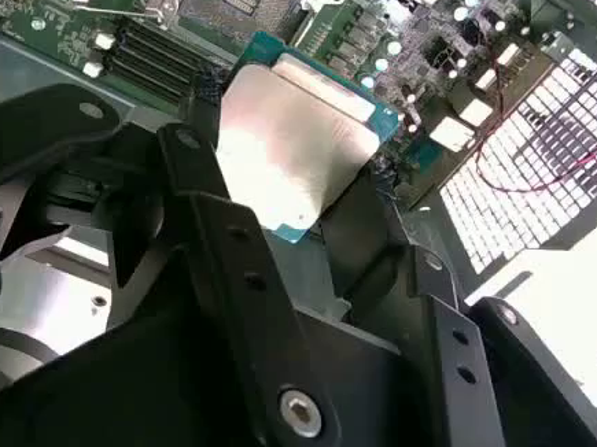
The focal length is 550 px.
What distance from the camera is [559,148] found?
0.283m

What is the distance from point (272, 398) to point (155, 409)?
1.3cm

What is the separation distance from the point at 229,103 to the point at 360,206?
0.044 m

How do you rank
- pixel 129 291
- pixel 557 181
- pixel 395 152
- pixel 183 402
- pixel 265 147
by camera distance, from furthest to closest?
pixel 395 152 → pixel 557 181 → pixel 265 147 → pixel 129 291 → pixel 183 402

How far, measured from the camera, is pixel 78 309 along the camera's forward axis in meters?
0.415

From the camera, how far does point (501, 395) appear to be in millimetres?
108

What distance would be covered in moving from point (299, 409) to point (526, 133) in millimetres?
280

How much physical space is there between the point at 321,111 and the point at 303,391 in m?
0.087

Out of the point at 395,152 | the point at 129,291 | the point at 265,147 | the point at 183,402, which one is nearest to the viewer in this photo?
the point at 183,402

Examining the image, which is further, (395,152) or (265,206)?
(395,152)

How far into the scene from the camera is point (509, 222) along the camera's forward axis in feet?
0.961

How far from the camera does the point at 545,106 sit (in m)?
0.302

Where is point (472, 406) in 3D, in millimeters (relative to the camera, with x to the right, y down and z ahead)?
(25, 26, 82)

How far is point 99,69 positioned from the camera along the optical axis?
30.8cm

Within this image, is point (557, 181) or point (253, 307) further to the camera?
point (557, 181)

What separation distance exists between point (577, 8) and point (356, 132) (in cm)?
20.6

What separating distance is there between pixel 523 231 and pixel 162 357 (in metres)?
0.249

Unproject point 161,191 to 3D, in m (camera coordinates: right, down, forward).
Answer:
(-0.026, -0.006, 0.099)

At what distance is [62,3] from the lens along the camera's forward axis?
0.975 ft

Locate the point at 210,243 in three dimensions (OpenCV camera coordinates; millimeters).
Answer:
(-13, 3, 80)

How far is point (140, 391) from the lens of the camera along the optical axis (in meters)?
0.063

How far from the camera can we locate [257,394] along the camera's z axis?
2.44 inches

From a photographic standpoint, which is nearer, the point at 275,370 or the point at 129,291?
the point at 275,370
